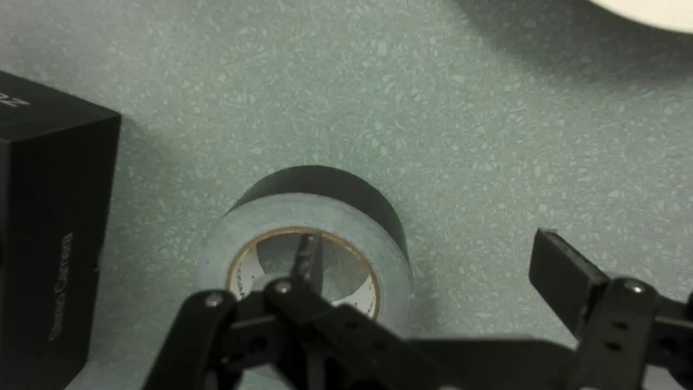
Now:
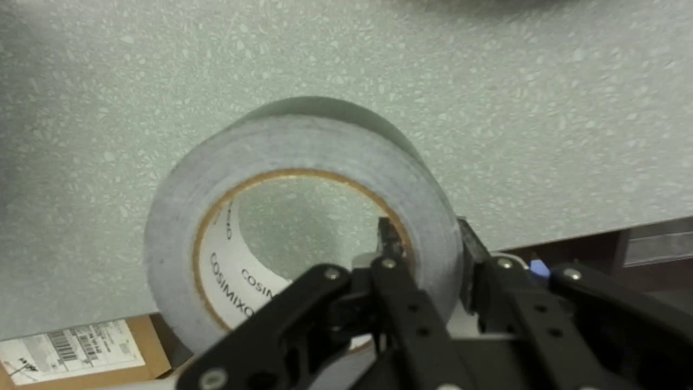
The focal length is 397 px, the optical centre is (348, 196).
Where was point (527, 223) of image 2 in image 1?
out of view
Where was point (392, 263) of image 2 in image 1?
on the gripper
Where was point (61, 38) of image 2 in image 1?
[190, 157]
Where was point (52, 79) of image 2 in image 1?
[180, 198]
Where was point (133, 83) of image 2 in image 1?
hidden
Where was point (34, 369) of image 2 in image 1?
out of view
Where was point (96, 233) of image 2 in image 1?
hidden
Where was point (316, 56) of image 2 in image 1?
[459, 145]
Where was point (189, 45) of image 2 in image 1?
[319, 149]
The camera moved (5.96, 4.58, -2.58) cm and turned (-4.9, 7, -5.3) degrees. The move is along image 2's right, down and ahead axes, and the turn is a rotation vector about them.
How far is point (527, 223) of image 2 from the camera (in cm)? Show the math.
In image 1: out of view, so can't triangulate
Depth ≈ 30.8 cm
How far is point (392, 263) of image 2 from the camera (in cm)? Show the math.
In image 1: it moves with the camera, so can't triangulate
Depth ≈ 12.7 cm
